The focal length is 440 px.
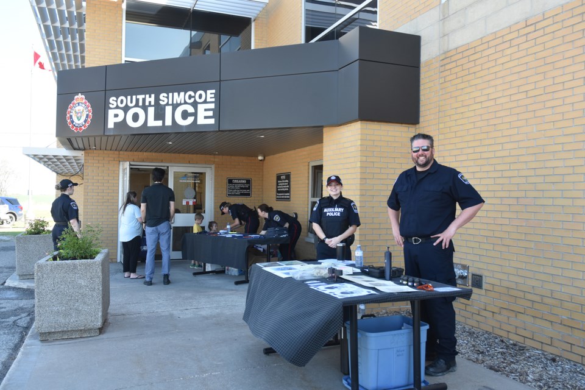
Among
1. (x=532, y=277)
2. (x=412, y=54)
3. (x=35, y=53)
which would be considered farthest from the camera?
(x=35, y=53)

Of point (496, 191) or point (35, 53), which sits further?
point (35, 53)

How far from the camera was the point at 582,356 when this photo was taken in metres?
4.13

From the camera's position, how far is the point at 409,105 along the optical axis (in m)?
6.24

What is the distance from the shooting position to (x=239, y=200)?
1177 centimetres

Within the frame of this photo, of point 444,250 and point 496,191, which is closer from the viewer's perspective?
point 444,250

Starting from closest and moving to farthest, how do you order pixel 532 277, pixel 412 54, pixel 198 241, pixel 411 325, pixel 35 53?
pixel 411 325 < pixel 532 277 < pixel 412 54 < pixel 198 241 < pixel 35 53

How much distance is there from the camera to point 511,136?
494 centimetres

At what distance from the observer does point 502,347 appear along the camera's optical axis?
4738 mm

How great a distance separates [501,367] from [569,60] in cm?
307

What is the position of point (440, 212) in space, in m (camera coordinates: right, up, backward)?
(1.30, -0.15, -3.85)

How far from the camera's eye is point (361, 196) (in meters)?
6.01

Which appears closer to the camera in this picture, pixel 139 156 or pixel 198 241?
pixel 198 241

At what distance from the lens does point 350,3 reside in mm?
7816

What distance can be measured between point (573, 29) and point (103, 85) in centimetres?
740

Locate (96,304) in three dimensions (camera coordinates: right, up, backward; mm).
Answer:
(-2163, -1214, -4828)

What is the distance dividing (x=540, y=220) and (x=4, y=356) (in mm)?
5688

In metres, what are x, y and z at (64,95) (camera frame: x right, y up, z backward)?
(-4.34, 1.90, -8.34)

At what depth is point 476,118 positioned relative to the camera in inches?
212

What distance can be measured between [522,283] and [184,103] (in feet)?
19.4

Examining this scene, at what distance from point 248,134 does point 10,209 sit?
26688 mm

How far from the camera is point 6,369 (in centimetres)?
410

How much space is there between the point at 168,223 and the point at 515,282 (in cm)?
560
